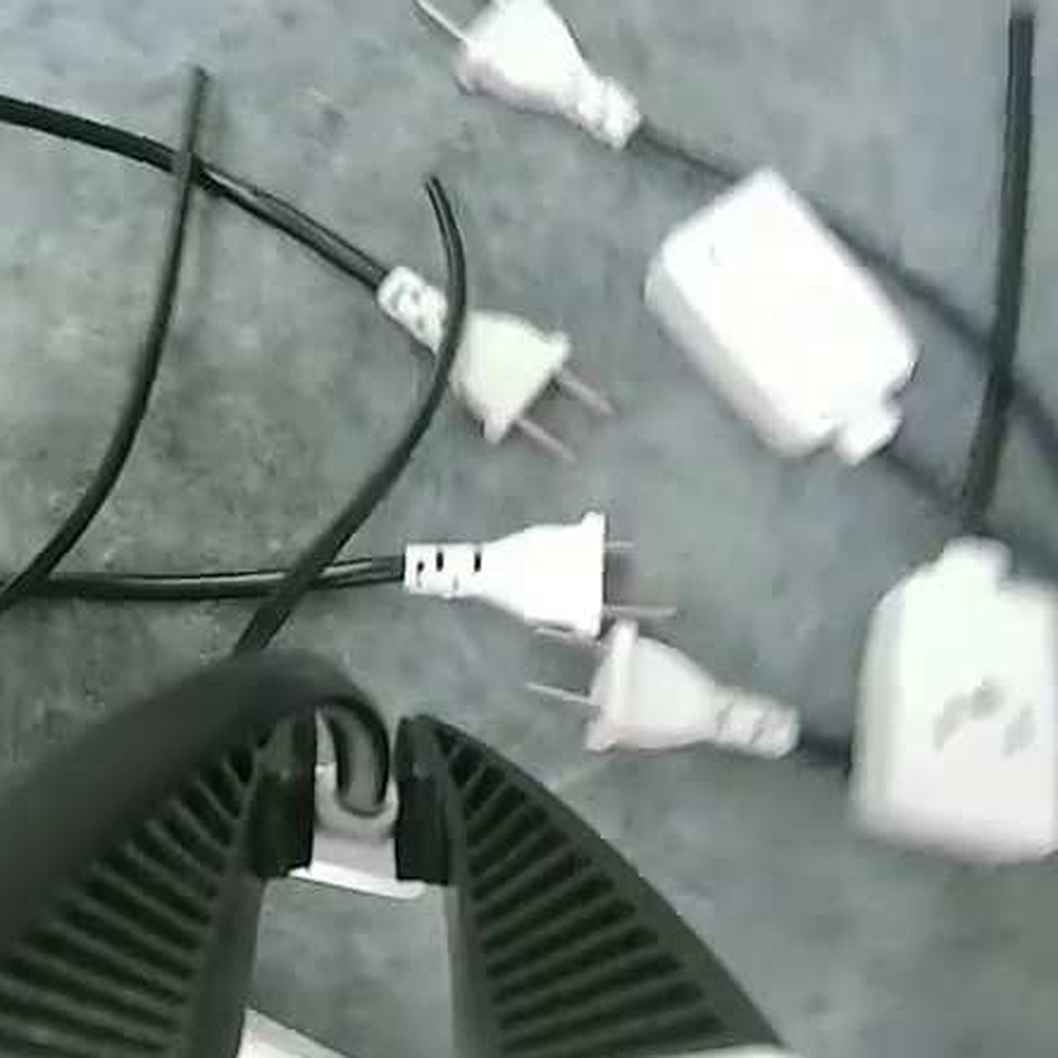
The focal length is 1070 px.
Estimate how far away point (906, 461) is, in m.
0.222
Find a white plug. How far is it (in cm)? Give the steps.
Pixel: (963, 739)
Edges: (963, 542), (963, 856)
Size in the image = 856 - 542 = 314 px
Actual size: about 6.0 cm
Depth = focal length * actual size / size in the image = 1070 * 6.0 / 314 = 20.4 cm
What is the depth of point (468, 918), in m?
0.097
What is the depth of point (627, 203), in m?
0.234
